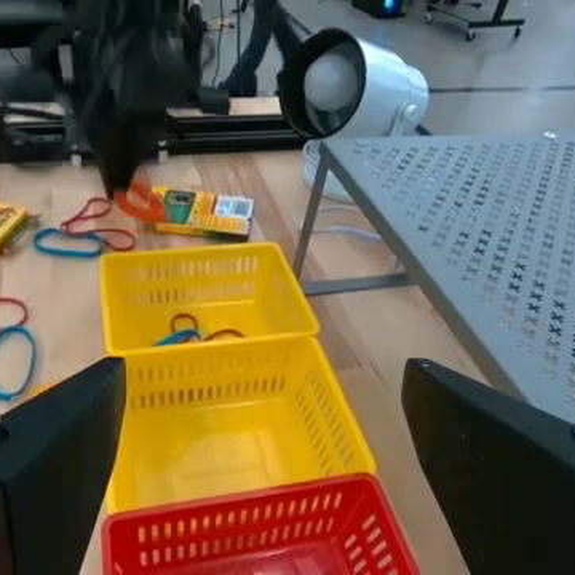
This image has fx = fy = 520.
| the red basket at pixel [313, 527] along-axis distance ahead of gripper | 14.2 cm |
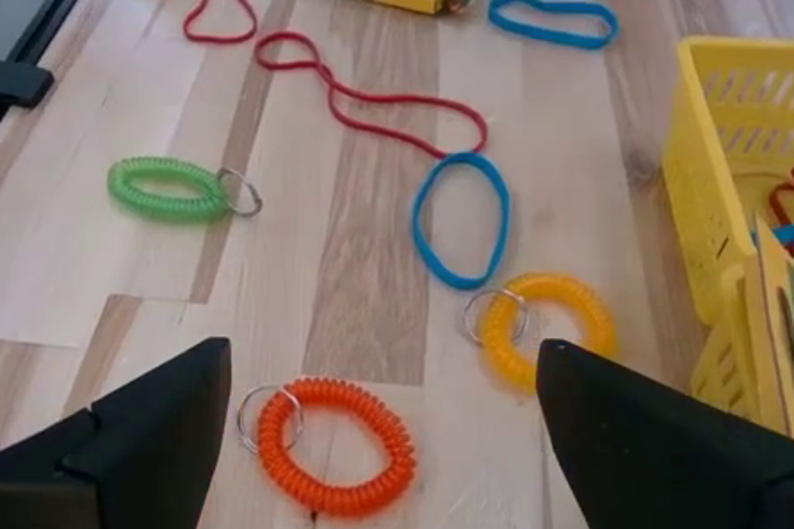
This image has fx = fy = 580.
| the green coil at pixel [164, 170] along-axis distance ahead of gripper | 17.7 cm |
